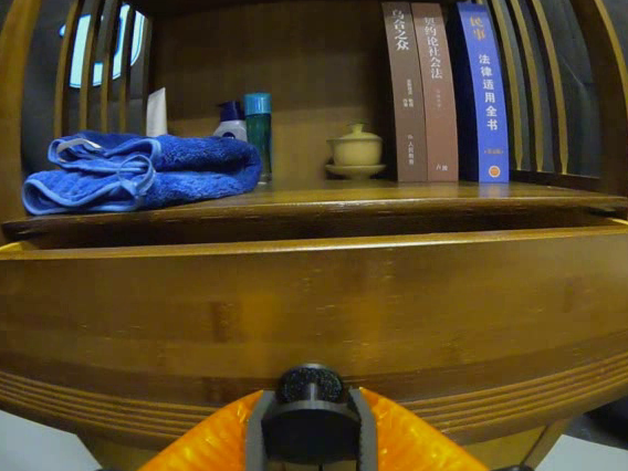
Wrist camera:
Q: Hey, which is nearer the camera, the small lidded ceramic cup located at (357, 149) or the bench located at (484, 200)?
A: the bench
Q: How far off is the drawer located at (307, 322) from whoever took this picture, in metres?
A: about 0.142 metres
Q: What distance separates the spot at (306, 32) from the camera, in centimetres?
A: about 50.6 centimetres
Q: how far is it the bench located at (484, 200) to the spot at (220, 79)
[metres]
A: about 0.482 metres
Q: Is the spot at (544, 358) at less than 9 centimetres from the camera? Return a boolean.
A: false
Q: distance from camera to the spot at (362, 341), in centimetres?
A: about 14.3 centimetres
